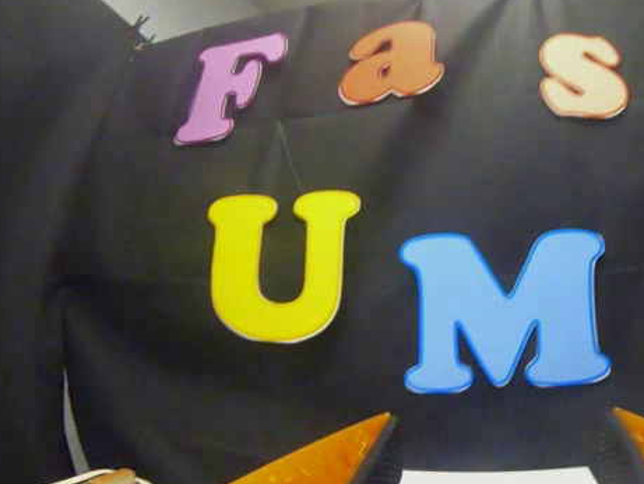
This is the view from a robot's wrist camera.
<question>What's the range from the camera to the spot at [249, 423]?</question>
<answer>79.5 cm</answer>
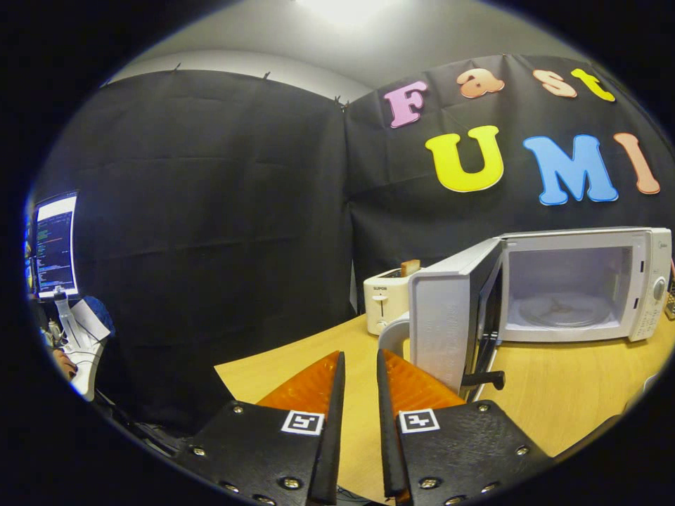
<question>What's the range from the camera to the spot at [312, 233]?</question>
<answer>99.3 cm</answer>
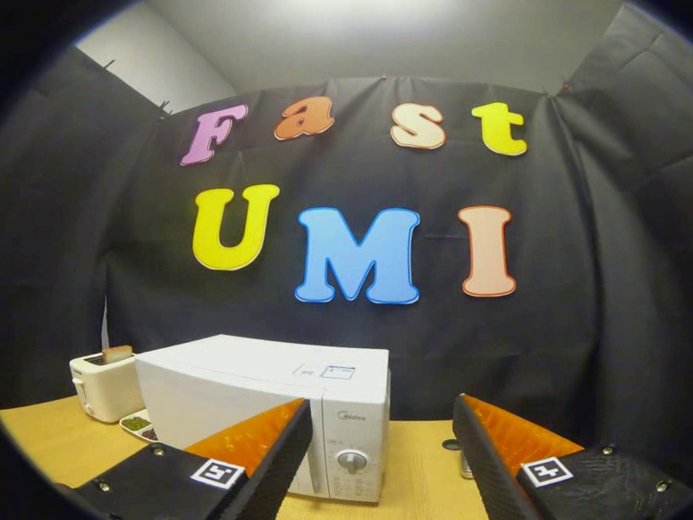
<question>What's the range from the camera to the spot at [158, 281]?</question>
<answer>89.1 cm</answer>
